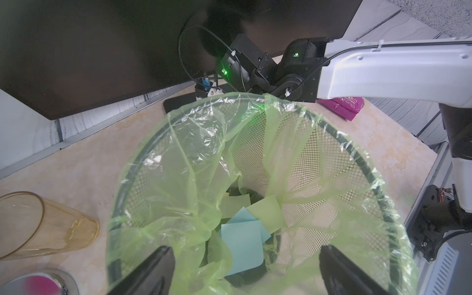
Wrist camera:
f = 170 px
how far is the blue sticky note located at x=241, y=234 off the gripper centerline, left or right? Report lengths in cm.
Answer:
0.4 to the right
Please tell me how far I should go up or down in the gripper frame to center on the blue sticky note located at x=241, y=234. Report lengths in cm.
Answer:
15.6 down
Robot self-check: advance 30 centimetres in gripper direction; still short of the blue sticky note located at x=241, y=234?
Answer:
No.
